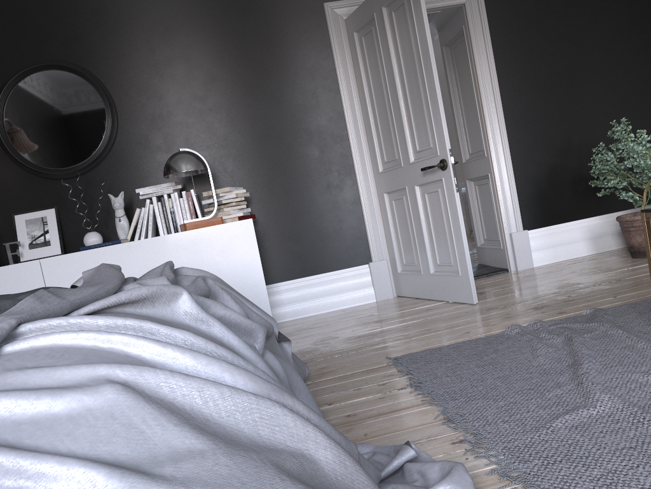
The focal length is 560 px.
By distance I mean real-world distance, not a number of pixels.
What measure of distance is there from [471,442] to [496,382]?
54 cm

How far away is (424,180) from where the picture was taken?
4130mm

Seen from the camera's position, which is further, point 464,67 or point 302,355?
point 464,67

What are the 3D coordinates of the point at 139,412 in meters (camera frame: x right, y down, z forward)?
(-0.29, 0.25, 0.88)

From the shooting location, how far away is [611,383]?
2040 mm

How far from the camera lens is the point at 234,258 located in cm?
403

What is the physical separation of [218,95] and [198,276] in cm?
274

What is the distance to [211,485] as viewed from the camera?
31.8 inches

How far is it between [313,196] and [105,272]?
2.74 metres

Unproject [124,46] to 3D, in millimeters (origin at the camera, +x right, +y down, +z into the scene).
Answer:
(-1598, -1662, 4490)

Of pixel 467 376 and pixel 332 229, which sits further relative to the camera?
pixel 332 229

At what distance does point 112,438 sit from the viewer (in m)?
0.84

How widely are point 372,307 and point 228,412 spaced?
11.9ft

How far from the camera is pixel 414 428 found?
2010 millimetres

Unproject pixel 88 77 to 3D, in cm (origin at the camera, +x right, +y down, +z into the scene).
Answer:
(-185, -139, 441)

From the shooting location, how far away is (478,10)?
16.0ft

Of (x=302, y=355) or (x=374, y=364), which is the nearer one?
(x=374, y=364)

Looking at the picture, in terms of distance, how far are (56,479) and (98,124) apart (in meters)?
4.20

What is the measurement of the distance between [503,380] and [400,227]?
2.45 meters

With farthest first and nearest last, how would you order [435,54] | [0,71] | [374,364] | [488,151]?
[435,54] → [488,151] → [0,71] → [374,364]

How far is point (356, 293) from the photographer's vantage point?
4798 millimetres

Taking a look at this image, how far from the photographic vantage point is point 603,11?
5.04 meters

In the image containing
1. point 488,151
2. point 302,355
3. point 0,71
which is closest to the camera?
point 302,355
